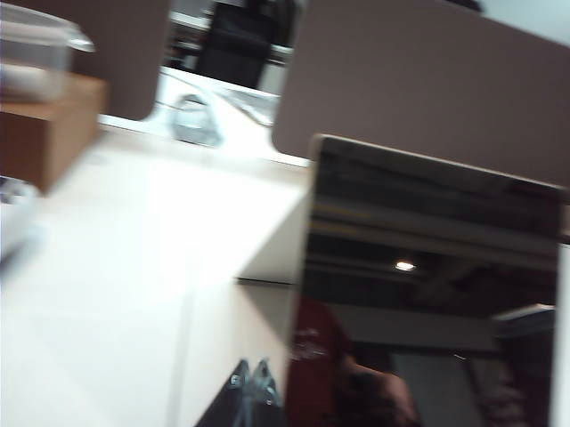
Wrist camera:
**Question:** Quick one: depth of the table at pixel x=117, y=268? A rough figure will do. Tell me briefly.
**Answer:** 384 millimeters.

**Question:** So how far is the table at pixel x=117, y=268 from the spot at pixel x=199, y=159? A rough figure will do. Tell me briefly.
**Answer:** My estimate is 342 millimeters.

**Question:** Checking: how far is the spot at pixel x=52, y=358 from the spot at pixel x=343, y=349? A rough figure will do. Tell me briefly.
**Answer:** 201 millimeters or so.

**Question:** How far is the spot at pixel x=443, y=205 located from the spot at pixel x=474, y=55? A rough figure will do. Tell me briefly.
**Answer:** About 582 millimeters, straight-line.

